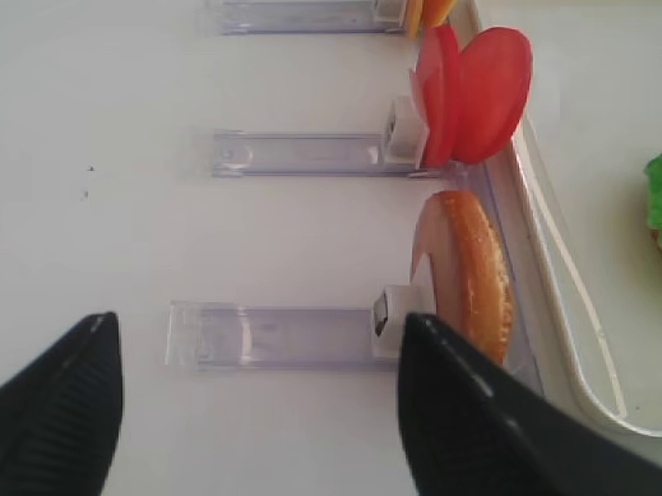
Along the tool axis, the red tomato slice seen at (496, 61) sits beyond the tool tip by twenty-five centimetres.
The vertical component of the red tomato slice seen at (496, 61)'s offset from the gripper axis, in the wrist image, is one centimetre up.
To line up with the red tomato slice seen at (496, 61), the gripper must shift right.
